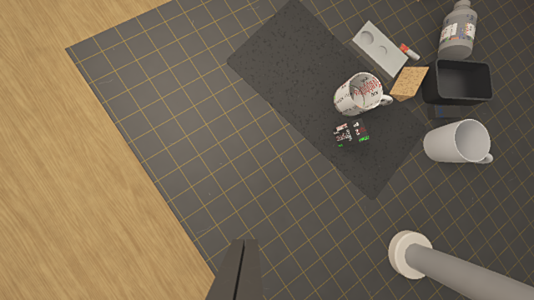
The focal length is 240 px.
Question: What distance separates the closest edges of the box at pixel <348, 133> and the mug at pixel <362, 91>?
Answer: ~2.4 centimetres

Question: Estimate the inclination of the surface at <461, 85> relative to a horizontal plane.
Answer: ~0°

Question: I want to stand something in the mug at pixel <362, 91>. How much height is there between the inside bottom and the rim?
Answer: ~5.8 centimetres

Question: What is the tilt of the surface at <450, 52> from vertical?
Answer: ~0°

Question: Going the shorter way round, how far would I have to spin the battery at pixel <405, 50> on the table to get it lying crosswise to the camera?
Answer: ~32°

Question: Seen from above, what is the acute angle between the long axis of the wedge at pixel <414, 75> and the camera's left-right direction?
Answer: ~58°

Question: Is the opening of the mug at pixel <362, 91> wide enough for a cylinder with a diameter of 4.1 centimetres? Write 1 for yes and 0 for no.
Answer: 1

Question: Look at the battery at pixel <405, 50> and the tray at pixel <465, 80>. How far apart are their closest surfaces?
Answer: ~2.1 centimetres

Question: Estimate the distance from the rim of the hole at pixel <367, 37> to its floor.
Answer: ~0.7 centimetres

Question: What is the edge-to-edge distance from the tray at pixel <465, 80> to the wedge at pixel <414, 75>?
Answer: ~1.6 centimetres

